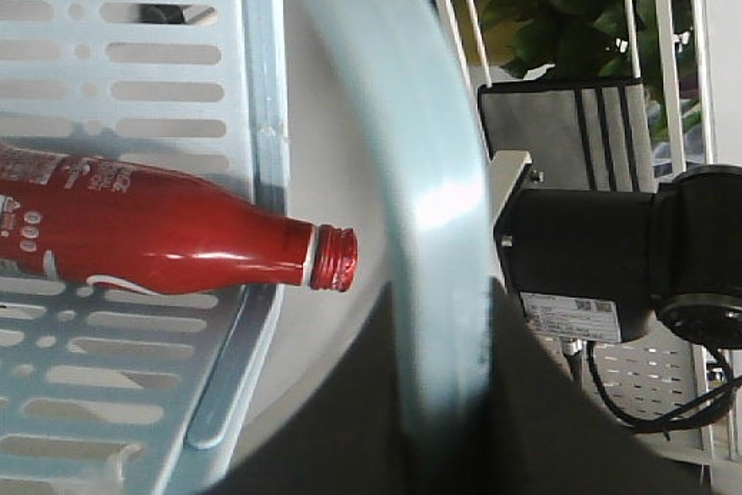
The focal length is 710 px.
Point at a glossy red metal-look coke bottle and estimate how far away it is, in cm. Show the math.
Position in the image: (153, 231)
Edge pixels: (162, 293), (180, 173)
Size in pixels = sqrt((180 - 162)^2 + (293 - 173)^2) = 121 px
True size ≈ 4.7 cm
Depth = focal length * true size / size in pixels = 710 * 4.7 / 121 = 27.6 cm
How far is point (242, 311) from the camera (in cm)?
29.3
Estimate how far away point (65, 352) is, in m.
0.271
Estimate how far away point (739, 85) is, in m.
1.071
